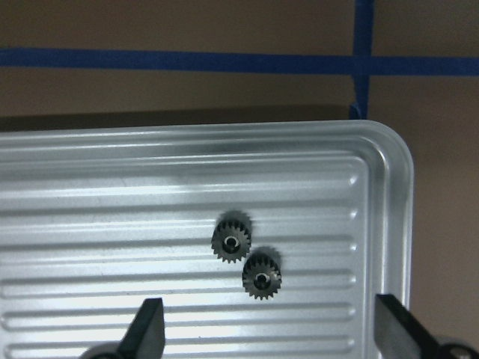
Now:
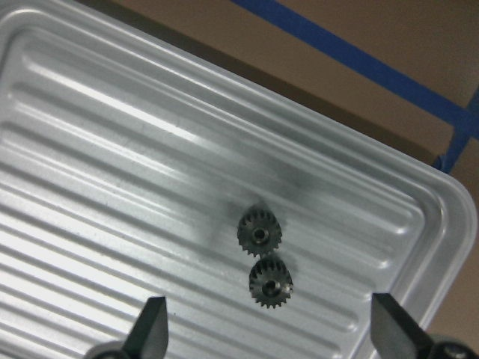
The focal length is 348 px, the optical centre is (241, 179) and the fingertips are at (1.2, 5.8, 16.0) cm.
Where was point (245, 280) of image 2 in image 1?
[241, 283]
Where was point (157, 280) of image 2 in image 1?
[171, 315]
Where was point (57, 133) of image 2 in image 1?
[37, 237]
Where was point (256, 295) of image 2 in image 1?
[252, 292]
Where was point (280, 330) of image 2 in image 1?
[291, 311]
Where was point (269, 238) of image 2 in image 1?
[239, 242]
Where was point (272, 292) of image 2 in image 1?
[264, 284]
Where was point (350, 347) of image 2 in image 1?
[360, 298]
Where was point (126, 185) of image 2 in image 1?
[109, 251]
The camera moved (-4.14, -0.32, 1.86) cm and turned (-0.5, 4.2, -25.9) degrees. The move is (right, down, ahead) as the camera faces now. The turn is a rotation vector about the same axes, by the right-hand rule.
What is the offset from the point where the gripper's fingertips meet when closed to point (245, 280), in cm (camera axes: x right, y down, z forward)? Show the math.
Match in image 1: (241, 283)
Lens distortion: small
Without the rotation = (241, 283) rotated by (0.5, -4.2, 25.9) degrees = (171, 264)
Parallax in x = 171 − 245 = -74 px
Pixels from centre = 171 − 241 = -70 px
Depth = (focal length × move right − pixels from centre × move ahead) ÷ parallax = (348 × (-4.14) − (-70) × 1.86) ÷ (-74) = (-1440.72 − (-130.2)) ÷ (-74) = -1310.52 ÷ (-74) = 17.7 cm
Right of the camera = (x − centre x) × depth ÷ focal length = (245 − 241) × 17.7 ÷ 348 = 0.2 cm
Down from the camera = (y − centre y) × depth ÷ focal length = (280 − 179) × 17.7 ÷ 348 = 5.1 cm
From the fingertips = (right, down, depth) − fingertips = (0.2, 5.1, 17.7) − (1.2, 5.8, 16.0) = (-1.0, -0.7, 1.7) cm
If I closed now, would that point be between the fingertips? no
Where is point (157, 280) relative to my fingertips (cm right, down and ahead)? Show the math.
Match in image 1: (171, 315)
Lens distortion: small
Without the rotation = (171, 315) rotated by (0.5, -4.2, 25.9) degrees = (92, 264)
Parallax in x = 92 − 157 = -65 px
Pixels from centre = 92 − 241 = -149 px
Depth = (focal length × move right − pixels from centre × move ahead) ÷ parallax = (348 × (-4.14) − (-149) × 1.86) ÷ (-65) = (-1440.72 − (-277.14)) ÷ (-65) = -1163.58 ÷ (-65) = 17.9 cm
Right of the camera = (x − centre x) × depth ÷ focal length = (157 − 241) × 17.9 ÷ 348 = -4.3 cm
Down from the camera = (y − centre y) × depth ÷ focal length = (280 − 179) × 17.9 ÷ 348 = 5.2 cm
From the fingertips = (right, down, depth) − fingertips = (-4.3, 5.2, 17.9) − (1.2, 5.8, 16.0) = (-5.5, -0.6, 1.9) cm
If I closed now, would that point be between the fingertips? no
